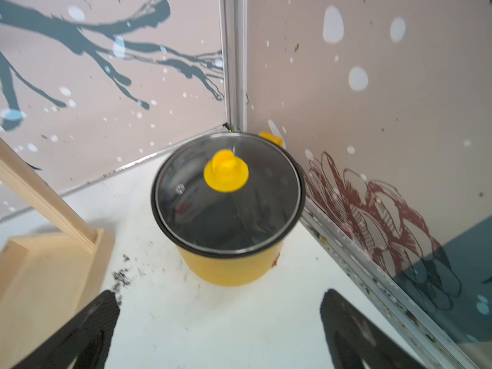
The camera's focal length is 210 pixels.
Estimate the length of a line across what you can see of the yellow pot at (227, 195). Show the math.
Real span ≈ 16.3 cm
Opposite edges: (159, 169), (285, 236)
Span in the image = √((285 - 159)² + (236 - 169)²) = 143 px
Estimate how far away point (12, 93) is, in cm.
32.5
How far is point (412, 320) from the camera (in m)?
0.28
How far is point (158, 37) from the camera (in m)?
0.37
